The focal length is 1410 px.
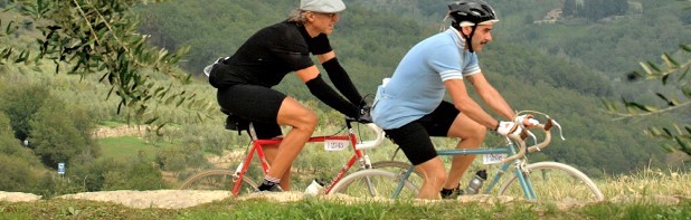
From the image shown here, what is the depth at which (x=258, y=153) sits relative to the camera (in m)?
10.3

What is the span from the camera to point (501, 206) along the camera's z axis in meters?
8.56

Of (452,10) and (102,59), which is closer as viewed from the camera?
(102,59)

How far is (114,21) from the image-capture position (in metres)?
7.20

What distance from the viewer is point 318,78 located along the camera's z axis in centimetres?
952

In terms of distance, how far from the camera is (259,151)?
1026 cm

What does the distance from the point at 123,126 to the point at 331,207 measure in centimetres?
5711

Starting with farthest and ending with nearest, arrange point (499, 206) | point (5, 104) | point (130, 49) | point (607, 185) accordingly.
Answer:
1. point (5, 104)
2. point (607, 185)
3. point (499, 206)
4. point (130, 49)

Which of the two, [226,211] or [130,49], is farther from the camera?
[226,211]

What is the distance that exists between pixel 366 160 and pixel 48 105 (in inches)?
1962

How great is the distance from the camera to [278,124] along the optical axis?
9948 millimetres

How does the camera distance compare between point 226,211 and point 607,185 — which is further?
point 607,185

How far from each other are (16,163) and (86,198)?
39.7m

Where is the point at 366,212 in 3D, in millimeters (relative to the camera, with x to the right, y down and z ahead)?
(124, 617, 8493)

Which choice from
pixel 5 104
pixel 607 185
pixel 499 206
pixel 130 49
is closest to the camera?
pixel 130 49

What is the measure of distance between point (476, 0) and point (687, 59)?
3533mm

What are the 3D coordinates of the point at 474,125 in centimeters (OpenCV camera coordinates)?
(88, 11, 958)

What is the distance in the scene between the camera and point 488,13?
9.15 metres

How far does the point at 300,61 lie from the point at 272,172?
90cm

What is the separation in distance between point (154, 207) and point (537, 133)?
62.7m

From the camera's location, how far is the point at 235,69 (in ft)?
32.4

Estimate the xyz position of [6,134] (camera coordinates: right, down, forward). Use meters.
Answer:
(-12.55, 0.91, 52.53)

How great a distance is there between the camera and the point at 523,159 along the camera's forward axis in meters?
9.54
